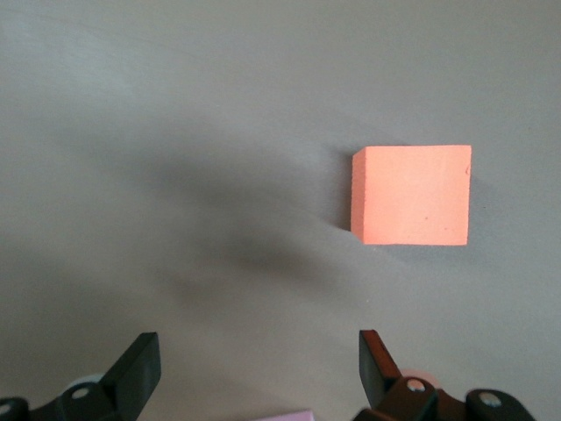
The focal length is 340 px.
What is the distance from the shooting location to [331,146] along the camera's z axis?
261mm

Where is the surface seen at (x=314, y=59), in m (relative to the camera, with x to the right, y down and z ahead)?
(0.024, -0.116, 0.258)

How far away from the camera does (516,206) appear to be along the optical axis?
0.255 metres

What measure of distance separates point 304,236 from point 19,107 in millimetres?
253

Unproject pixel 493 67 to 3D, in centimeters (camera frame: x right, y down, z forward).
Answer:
(15.7, -10.8, 25.0)

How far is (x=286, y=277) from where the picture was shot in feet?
0.883

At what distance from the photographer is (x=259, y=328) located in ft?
0.894

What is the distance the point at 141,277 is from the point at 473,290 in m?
0.263

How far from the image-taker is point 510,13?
0.247m

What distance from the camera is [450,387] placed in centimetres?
26.6

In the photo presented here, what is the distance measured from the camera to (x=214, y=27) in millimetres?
261

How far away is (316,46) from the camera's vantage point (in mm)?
257

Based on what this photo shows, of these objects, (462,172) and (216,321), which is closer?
(462,172)

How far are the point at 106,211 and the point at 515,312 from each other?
0.333m

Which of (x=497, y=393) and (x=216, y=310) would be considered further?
(x=216, y=310)

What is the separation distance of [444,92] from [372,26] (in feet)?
0.242

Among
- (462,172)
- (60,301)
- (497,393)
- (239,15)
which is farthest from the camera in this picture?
(60,301)
